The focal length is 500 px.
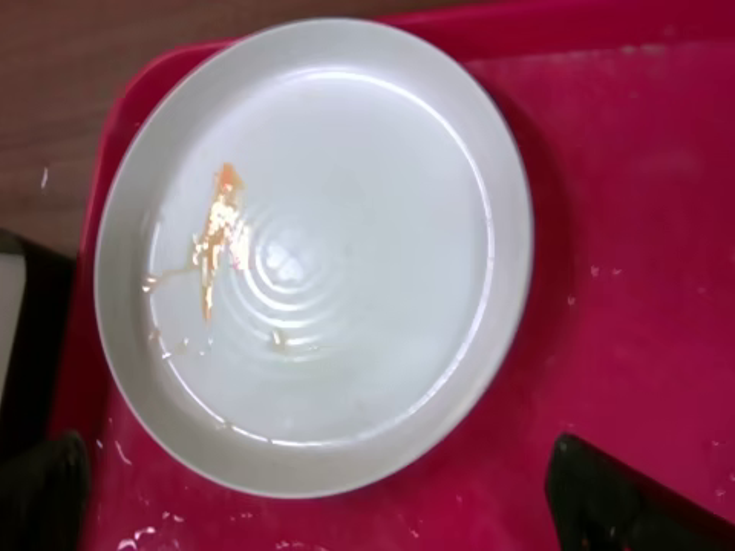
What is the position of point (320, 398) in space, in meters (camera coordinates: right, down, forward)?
(-0.018, 0.047, 0.191)

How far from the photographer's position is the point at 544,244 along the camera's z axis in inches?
7.04

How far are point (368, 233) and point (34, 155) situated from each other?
0.229 metres

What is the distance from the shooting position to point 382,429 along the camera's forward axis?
17.7 centimetres

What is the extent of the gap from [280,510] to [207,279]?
10.1 centimetres

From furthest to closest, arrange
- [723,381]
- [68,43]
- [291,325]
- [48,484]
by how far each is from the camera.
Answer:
1. [68,43]
2. [291,325]
3. [723,381]
4. [48,484]

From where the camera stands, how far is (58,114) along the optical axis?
11.04 inches

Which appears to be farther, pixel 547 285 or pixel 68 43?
pixel 68 43

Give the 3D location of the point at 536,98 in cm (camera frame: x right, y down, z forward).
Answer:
(6.1, -6.5, 18.7)

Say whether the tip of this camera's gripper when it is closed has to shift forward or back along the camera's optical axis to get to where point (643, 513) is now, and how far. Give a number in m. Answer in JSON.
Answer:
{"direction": "back", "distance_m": 0.023}

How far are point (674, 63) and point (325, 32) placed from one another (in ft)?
0.415

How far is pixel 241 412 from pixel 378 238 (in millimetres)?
91

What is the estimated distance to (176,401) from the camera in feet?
0.682

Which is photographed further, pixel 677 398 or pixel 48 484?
pixel 677 398

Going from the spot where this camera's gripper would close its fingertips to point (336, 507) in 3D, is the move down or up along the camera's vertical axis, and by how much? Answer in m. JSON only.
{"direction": "down", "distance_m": 0.053}

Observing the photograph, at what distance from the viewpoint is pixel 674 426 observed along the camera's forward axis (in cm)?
15.9

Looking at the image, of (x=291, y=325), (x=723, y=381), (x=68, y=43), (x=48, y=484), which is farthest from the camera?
(x=68, y=43)

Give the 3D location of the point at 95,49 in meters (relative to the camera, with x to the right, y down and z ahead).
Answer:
(-0.162, -0.135, 0.278)

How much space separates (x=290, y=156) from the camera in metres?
0.210

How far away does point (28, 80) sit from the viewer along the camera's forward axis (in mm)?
296

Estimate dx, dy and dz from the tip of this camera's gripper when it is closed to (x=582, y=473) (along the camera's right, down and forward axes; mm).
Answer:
(46, -1, -8)

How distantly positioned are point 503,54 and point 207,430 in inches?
7.46

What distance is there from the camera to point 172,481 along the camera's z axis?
210 millimetres

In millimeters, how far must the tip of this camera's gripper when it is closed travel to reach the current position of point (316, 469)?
97

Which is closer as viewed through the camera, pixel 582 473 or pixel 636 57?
pixel 582 473

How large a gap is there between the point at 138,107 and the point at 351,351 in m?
0.168

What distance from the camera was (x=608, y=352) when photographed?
0.549ft
